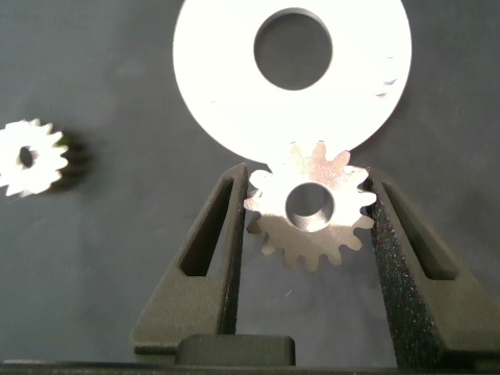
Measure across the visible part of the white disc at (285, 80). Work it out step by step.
Real span ≈ 13.4 cm
Endpoints: (177, 80), (405, 80)
Span in the image = 405 - 177 = 228 px
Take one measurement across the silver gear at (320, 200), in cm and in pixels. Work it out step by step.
Real span ≈ 3.8 cm
Endpoints: (265, 241), (364, 169)
Span in the image = √((364 - 265)² + (241 - 169)²) = 122 px
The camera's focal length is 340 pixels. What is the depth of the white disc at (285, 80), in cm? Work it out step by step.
Distance from the camera = focal length · real span / span in the image = 340 · 13.4 / 228 = 20.0 cm
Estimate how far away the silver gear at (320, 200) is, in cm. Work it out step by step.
Distance from the camera = focal length · real span / span in the image = 340 · 3.8 / 122 = 10.6 cm
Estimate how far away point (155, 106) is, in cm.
20.9
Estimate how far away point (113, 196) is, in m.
0.21
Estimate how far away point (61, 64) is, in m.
0.21
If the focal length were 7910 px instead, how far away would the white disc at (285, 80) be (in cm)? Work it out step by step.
Distance from the camera = focal length · real span / span in the image = 7910 · 13.4 / 228 = 464.9 cm
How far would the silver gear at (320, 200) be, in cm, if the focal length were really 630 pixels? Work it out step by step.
Distance from the camera = focal length · real span / span in the image = 630 · 3.8 / 122 = 19.6 cm
